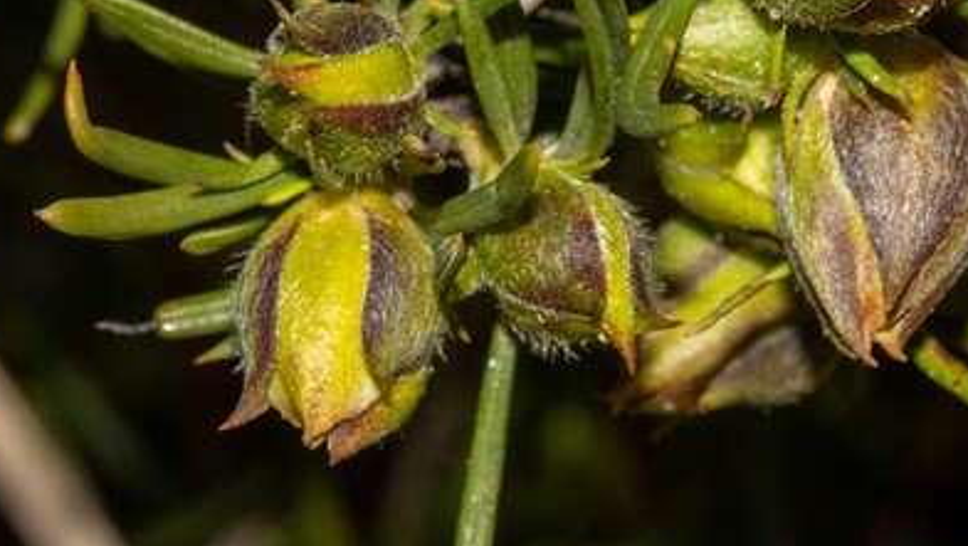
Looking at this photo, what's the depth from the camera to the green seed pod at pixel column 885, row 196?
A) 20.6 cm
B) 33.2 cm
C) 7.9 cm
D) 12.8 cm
C
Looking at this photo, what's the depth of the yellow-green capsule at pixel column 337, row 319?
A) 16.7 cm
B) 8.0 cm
B
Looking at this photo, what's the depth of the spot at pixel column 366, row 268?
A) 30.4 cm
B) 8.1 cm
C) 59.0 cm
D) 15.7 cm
B
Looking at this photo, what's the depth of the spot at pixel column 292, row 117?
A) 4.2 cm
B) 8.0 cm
B
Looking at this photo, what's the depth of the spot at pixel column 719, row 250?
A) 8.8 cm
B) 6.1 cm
A
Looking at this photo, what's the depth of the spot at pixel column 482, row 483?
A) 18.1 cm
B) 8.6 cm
B
